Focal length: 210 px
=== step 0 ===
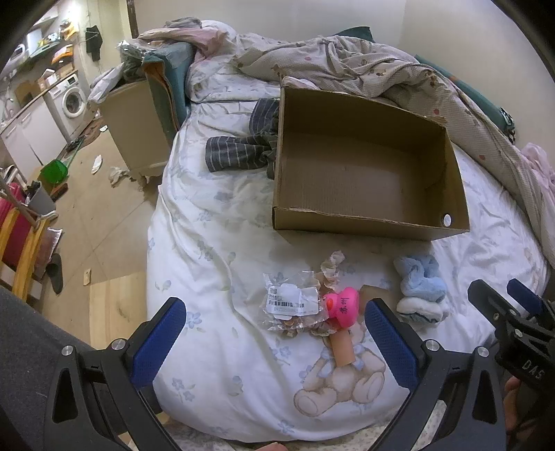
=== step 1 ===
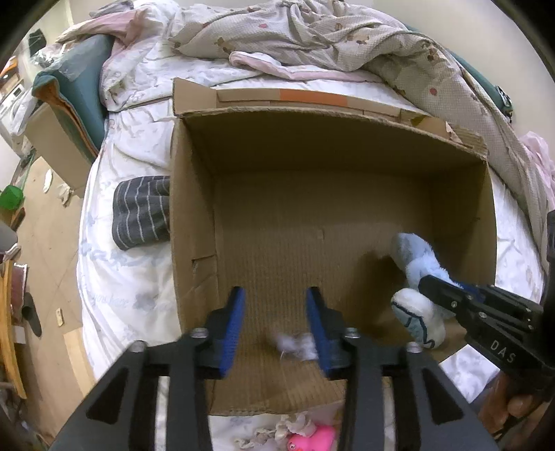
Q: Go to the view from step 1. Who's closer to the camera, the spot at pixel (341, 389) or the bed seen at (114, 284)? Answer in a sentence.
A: The spot at pixel (341, 389) is nearer the lens.
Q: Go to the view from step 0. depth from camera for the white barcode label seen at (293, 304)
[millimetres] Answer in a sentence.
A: The white barcode label seen at (293, 304) sits about 213 millimeters away.
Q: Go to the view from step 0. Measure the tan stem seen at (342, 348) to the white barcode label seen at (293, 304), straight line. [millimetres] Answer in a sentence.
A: It comes to 79 millimeters.
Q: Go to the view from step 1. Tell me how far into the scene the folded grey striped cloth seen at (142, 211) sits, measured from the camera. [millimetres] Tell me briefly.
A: 214 millimeters, roughly.
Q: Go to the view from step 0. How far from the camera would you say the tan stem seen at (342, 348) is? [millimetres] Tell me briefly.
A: 207 millimeters.
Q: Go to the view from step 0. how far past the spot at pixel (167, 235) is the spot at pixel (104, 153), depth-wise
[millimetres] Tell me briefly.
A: 914 millimeters more distance.
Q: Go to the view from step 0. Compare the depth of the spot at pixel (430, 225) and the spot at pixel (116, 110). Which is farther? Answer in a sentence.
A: I'd go with the spot at pixel (116, 110).
